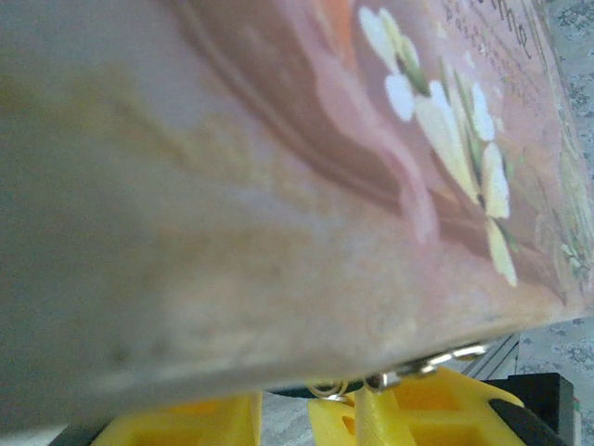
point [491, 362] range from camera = 53.2 cm.
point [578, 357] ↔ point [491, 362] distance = 16.8 cm.
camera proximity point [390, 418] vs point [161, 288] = Point [161, 288].
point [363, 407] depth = 7.5 cm.
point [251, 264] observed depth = 4.1 cm.
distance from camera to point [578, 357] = 57.4 cm.
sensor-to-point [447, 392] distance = 6.8 cm.
